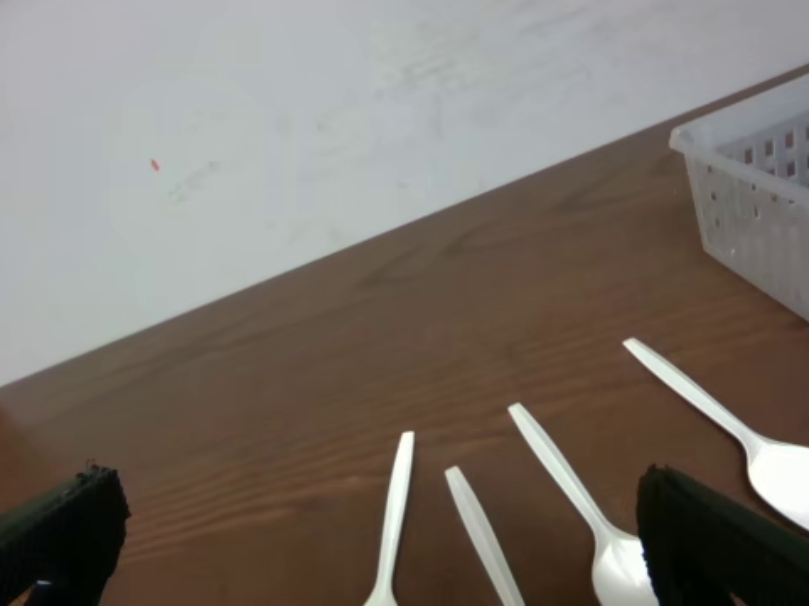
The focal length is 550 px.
Were the white plastic utensil at pixel 477,524 dragged directly away from the gripper, would it drift left or right in this view? Answer in JSON.
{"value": "right"}
Would turning the camera left swing it away from or toward the white perforated basket at pixel 799,152? Answer in JSON.
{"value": "away from"}
If the white plastic utensil at pixel 477,524 is the target, is a rightward correction in the camera view the wrong move? Answer in JSON.
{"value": "no"}
